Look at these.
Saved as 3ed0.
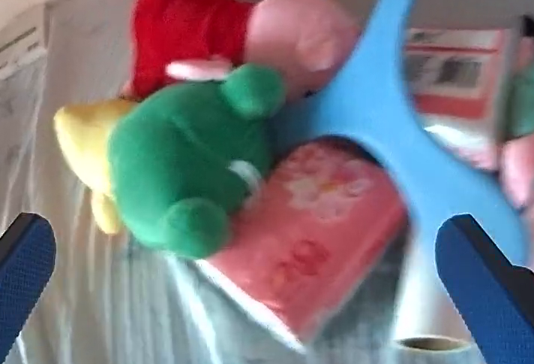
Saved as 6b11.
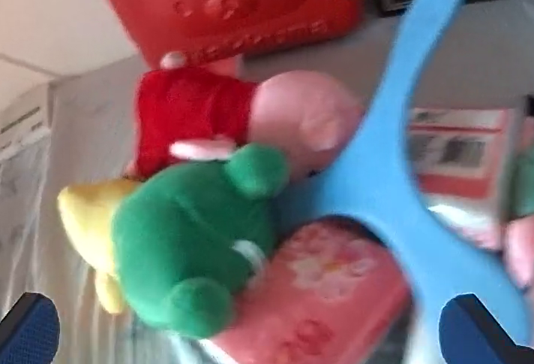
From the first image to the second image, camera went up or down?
Up.
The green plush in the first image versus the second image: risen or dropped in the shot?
Risen.
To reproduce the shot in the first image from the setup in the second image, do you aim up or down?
Down.
